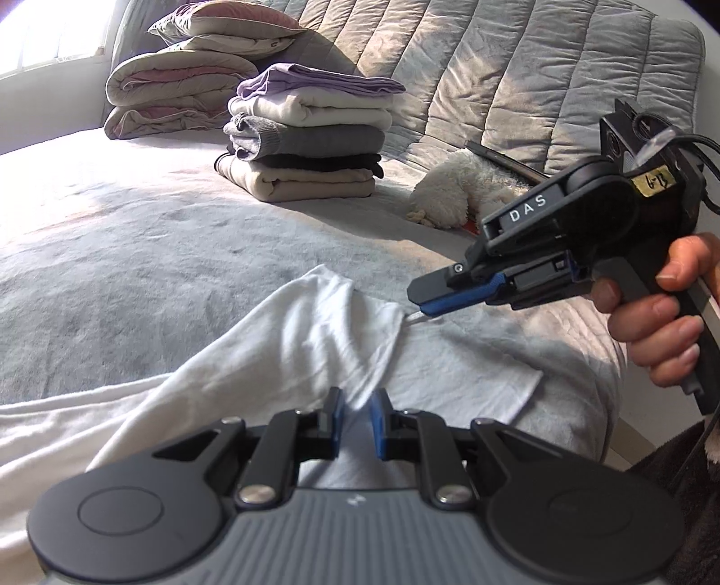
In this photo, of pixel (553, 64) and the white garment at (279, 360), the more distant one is pixel (553, 64).
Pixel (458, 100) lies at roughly 574 mm from the camera.
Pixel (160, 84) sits 686 mm from the camera.
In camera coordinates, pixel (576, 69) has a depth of 406 mm.
